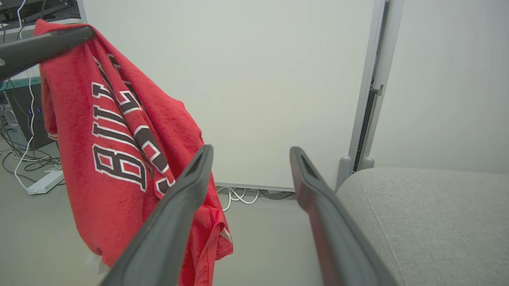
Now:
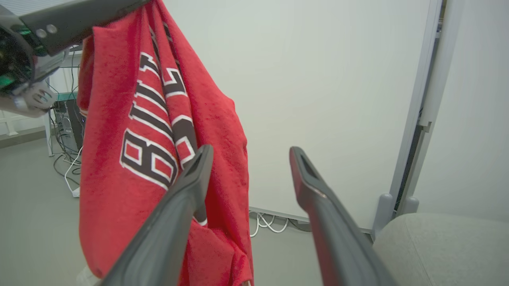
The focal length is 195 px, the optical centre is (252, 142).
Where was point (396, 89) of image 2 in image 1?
[350, 54]
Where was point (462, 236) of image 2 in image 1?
[407, 184]
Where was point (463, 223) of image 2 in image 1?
[408, 173]
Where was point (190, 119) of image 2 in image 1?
moved
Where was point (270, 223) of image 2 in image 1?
[242, 196]
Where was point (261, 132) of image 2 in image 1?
[225, 107]
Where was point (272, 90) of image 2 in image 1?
[232, 61]
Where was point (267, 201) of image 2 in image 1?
[237, 176]
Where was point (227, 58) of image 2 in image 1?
[180, 27]
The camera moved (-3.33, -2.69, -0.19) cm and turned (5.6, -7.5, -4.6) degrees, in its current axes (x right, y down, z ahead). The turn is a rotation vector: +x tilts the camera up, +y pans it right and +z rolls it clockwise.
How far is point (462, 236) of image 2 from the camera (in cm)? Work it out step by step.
Match in image 1: (407, 184)
Lens distortion: too large to triangulate
Depth ≈ 33.2 cm
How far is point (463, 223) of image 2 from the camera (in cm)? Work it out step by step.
Match in image 1: (408, 173)
Lens distortion: too large to triangulate
Depth ≈ 37.1 cm
